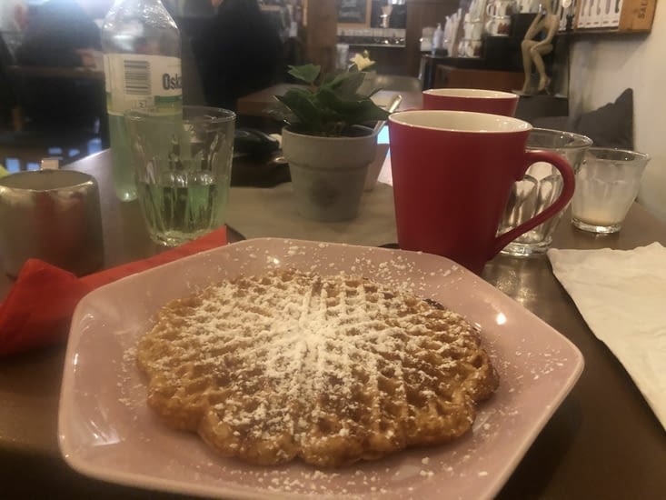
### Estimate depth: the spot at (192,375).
The distance from the camera to the spot at (192,375) is 0.492 meters.

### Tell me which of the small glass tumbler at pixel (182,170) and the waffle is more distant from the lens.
Out of the small glass tumbler at pixel (182,170) and the waffle, the one further from the camera is the small glass tumbler.

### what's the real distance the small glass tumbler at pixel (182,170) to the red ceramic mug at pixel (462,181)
Measured point to point, the small glass tumbler at pixel (182,170) and the red ceramic mug at pixel (462,181) are 0.213 meters apart.

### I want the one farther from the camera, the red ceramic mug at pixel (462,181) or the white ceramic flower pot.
Between the red ceramic mug at pixel (462,181) and the white ceramic flower pot, the one lying at greater depth is the white ceramic flower pot.

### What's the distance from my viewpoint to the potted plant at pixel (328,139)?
Looking through the camera, the potted plant at pixel (328,139) is about 0.672 meters away.

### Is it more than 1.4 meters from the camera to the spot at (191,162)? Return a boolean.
False

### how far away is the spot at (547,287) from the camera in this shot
Along the camera's viewing axis, the spot at (547,287) is 0.631 meters out.

